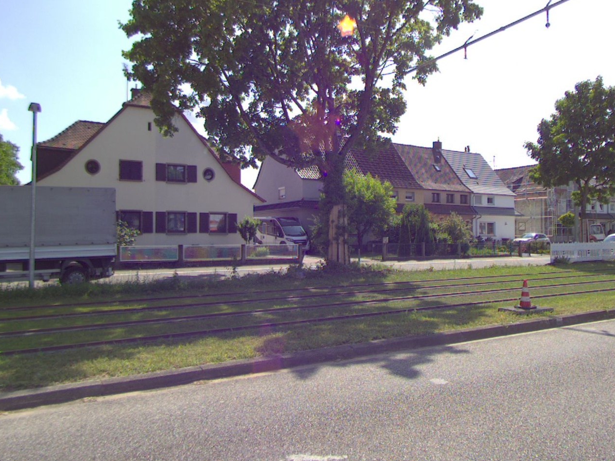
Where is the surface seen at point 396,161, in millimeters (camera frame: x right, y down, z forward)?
(8495, -6346, 45833)

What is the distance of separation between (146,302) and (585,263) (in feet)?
66.6

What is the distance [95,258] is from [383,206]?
949 inches

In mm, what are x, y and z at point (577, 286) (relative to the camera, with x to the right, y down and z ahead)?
(7317, 1461, 12967)

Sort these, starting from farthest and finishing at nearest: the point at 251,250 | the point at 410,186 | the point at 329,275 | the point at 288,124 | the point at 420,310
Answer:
the point at 410,186, the point at 251,250, the point at 288,124, the point at 329,275, the point at 420,310

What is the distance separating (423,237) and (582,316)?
22266mm

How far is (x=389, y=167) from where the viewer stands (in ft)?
146

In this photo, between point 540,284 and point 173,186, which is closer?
point 540,284

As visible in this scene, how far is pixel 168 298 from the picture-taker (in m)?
11.1

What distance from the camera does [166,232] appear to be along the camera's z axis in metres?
28.4

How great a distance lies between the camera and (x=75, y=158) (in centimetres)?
2595

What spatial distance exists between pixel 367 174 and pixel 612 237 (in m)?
16.2

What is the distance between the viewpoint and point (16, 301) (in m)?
10.6

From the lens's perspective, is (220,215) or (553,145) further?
(220,215)

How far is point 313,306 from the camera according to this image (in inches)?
389

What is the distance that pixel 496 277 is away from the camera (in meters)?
15.8

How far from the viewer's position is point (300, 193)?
37833 mm

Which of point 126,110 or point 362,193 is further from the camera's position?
point 362,193

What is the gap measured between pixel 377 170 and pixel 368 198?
369 inches

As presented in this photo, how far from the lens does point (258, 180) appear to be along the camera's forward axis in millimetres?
44532

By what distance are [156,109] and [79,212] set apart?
4.79m

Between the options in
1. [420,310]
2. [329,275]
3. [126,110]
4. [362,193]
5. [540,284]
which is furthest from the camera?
[362,193]

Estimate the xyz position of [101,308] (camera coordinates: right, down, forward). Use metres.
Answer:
(-4.13, 1.50, 9.70)
